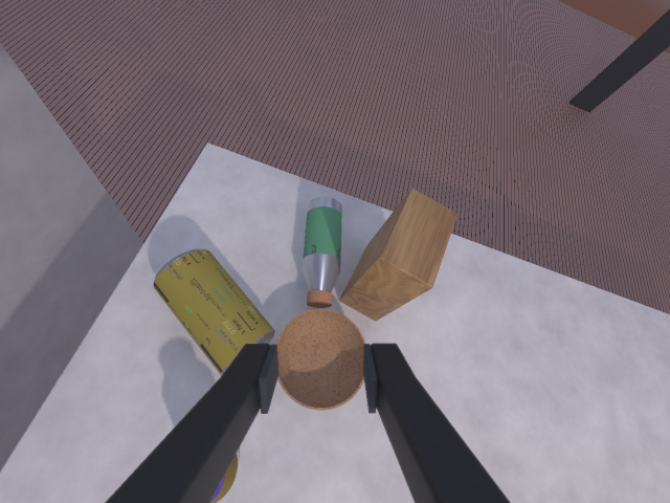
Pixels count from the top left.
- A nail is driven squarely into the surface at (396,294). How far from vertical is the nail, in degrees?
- around 90 deg
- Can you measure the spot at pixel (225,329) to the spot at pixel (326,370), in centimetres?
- around 12.9 cm
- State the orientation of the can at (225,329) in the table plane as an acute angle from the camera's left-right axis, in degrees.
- around 47 deg
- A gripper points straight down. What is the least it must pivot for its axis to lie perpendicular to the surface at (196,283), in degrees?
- around 1 deg
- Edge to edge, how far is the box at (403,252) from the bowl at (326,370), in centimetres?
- around 2.7 cm
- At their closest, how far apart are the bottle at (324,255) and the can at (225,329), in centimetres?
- around 4.9 cm
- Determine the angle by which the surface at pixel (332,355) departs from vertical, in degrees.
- around 90 deg
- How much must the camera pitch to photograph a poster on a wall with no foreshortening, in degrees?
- around 62 deg
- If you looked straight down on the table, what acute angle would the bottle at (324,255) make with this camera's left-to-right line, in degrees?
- around 88 deg
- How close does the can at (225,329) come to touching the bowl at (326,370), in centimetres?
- around 0.5 cm
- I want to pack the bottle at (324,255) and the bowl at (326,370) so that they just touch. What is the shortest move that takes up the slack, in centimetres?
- around 0.9 cm
